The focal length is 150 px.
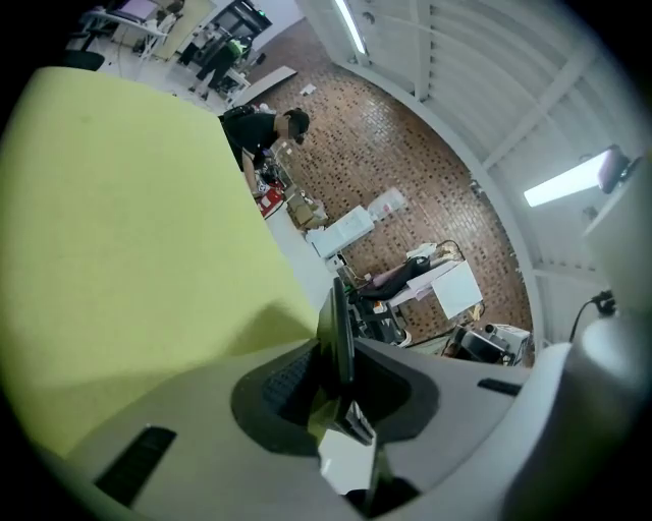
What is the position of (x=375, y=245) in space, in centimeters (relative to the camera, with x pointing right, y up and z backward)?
(66.6, 24.9, -219.3)

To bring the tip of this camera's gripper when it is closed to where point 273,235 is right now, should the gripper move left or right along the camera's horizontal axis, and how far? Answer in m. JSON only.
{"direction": "left", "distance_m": 0.628}

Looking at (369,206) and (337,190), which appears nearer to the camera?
(369,206)

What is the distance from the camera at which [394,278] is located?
4.800ft

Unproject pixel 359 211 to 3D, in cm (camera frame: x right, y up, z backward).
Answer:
(38.0, 67.2, -192.5)

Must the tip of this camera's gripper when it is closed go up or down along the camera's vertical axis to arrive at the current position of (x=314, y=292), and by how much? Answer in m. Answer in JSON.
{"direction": "down", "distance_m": 0.293}

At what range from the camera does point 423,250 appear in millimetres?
1547

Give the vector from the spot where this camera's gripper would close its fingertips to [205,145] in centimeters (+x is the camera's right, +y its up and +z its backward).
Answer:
(-23.3, 26.7, -8.1)

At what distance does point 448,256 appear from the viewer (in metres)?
1.373

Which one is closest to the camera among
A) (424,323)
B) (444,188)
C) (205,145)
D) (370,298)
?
(205,145)

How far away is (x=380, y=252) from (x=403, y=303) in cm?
84.4

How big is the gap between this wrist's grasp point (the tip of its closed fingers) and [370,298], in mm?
1451

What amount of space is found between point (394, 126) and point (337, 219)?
5.884ft

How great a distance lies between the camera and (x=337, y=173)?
2294 mm

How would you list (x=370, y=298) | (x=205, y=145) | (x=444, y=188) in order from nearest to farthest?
(x=205, y=145), (x=370, y=298), (x=444, y=188)

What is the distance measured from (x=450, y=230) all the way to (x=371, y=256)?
1.191m

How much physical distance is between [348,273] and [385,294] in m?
0.940

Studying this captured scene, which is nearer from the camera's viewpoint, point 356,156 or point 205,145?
point 205,145

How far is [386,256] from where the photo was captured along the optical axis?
2146 millimetres

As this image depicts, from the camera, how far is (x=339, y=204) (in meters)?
2.341

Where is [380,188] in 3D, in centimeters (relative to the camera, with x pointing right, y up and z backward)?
(74.4, 109.0, -207.5)

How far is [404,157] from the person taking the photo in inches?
73.79

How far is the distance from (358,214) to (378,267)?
32.48 inches

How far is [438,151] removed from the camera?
1668 millimetres

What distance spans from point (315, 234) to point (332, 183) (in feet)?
3.171

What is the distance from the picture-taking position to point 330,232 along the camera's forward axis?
82.21 inches

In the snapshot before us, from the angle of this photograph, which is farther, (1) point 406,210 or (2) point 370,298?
(1) point 406,210
